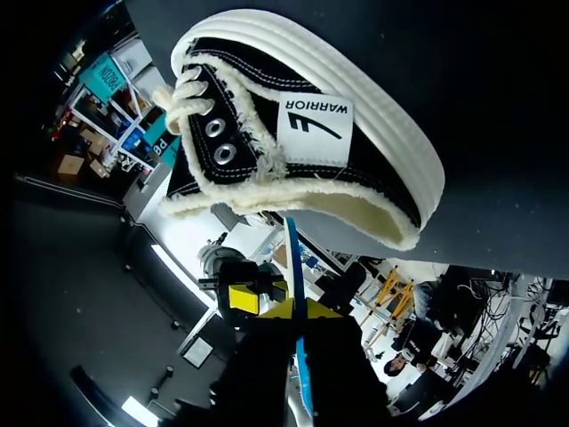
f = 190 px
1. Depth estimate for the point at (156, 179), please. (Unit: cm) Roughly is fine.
246 centimeters.
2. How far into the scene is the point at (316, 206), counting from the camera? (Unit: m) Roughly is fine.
0.14 meters.
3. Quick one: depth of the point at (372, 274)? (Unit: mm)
2801 millimeters.
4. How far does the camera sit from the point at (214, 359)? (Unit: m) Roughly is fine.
2.34 meters.
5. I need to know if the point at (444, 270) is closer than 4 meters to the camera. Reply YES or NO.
YES.
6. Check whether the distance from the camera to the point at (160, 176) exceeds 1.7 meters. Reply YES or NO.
YES.
